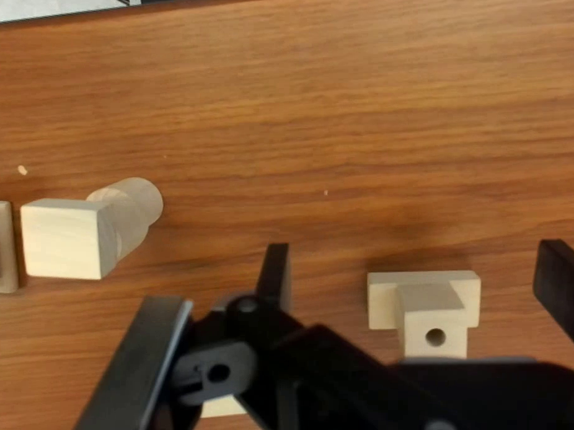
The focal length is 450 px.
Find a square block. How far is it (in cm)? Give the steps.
Pixel: (69, 236)
Endpoints: (69, 200), (69, 277)
Apparent size = 277 − 200 = 77 px
Physical size ≈ 3.1 cm
Depth = focal length × physical size / apparent size = 450 × 3.1 / 77 = 18.1 cm
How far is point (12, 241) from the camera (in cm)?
25.4
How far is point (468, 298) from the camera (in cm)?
24.5
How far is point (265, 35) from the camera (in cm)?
23.0
